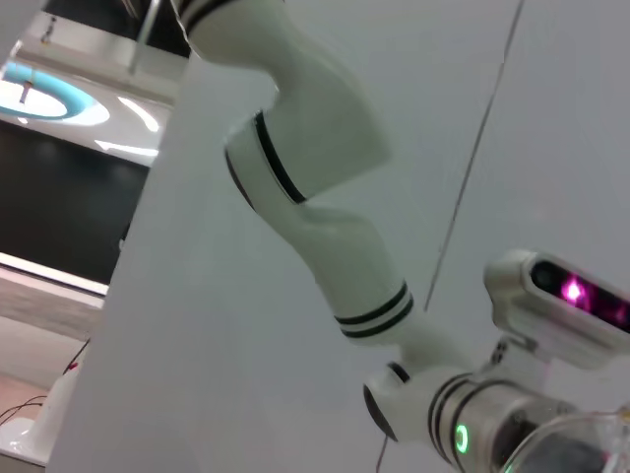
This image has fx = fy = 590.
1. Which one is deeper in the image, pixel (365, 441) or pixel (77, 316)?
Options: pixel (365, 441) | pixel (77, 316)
pixel (77, 316)
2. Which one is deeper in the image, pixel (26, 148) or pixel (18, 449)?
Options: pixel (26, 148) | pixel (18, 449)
pixel (26, 148)
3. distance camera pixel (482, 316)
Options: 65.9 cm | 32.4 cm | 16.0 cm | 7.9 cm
65.9 cm
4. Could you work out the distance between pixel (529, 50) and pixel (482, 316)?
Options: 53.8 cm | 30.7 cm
30.7 cm
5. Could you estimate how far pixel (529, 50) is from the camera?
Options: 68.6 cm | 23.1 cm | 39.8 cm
68.6 cm
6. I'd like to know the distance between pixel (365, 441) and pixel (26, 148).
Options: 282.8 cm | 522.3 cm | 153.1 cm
282.8 cm
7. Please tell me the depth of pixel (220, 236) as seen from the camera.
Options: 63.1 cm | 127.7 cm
63.1 cm
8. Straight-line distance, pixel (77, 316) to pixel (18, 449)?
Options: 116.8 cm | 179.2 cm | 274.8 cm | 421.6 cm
179.2 cm
